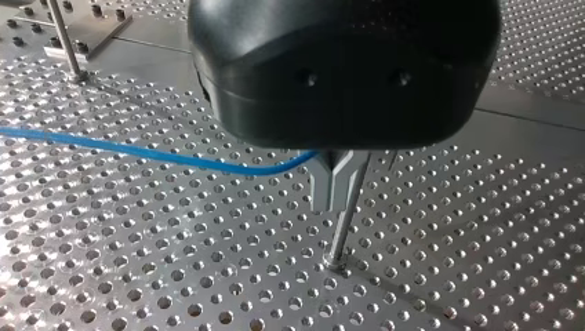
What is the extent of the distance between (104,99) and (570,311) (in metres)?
0.418

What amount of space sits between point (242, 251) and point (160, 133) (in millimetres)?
150

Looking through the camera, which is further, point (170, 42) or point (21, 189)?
point (170, 42)

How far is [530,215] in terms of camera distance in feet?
1.119

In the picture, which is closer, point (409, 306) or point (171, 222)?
point (409, 306)

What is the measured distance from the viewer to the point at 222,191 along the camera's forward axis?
338 mm

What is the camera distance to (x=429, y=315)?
0.274 m

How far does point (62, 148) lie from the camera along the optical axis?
0.349 meters

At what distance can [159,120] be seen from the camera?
0.386 m

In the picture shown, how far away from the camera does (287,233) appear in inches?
12.16

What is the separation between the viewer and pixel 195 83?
428 millimetres

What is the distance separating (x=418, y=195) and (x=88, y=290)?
25.5 cm

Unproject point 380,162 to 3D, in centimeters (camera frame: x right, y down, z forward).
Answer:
(7.3, -1.5, 37.1)

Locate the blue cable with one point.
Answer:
(141, 151)

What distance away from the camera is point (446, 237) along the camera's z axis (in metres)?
0.322

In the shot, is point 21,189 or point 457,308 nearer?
point 457,308

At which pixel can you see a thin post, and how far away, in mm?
(341,239), 273 mm

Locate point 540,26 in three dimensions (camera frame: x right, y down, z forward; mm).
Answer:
(337, -211, 583)

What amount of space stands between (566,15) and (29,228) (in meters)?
0.719
